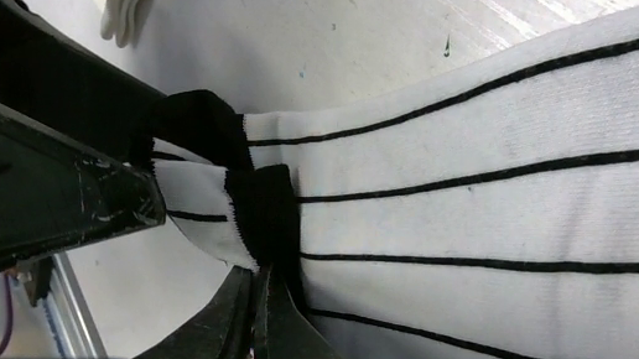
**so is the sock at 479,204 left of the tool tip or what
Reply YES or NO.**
NO.

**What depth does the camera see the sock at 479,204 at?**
Measured from the camera, the sock at 479,204 is 98 mm away.

